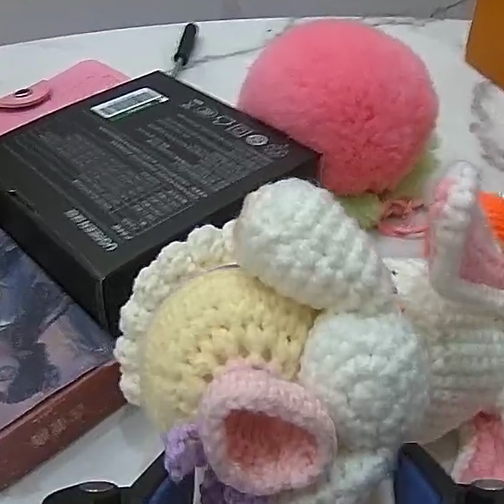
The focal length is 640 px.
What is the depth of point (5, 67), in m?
0.357
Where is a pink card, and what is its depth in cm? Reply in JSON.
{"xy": [93, 73], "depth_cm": 30.9}
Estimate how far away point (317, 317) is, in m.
0.128
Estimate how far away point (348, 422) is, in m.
0.122
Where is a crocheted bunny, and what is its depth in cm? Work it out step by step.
Pixel: (287, 356)
Edge pixels: (273, 183), (368, 495)
Size in pixels = √((368 - 273)² + (495 - 183)²) = 326 px
Real size ≈ 6.7 cm
Distance = focal length × real size / size in pixels = 640 × 6.7 / 326 = 13.2 cm
